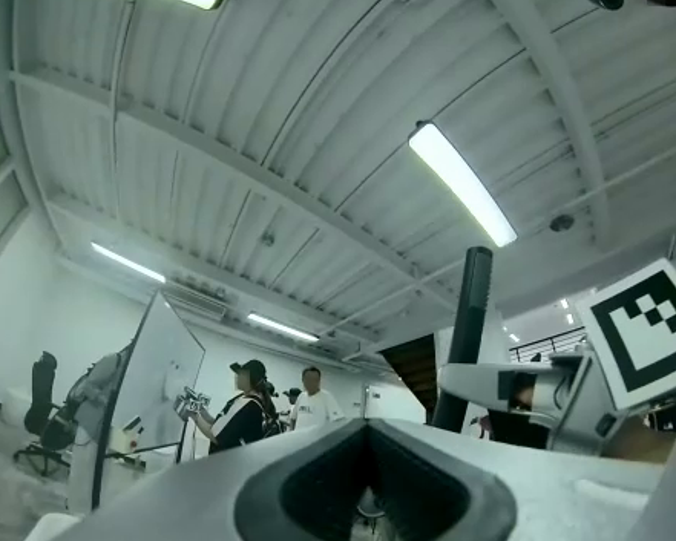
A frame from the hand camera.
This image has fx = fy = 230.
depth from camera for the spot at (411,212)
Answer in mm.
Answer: Roughly 1941 millimetres.
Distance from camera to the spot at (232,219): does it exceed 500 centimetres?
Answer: No.
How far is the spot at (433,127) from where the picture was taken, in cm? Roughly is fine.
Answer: Roughly 110 centimetres.
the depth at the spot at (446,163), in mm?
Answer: Roughly 1227 millimetres.
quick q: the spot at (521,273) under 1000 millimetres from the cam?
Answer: No.
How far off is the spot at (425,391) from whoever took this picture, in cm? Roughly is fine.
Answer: Roughly 386 centimetres.
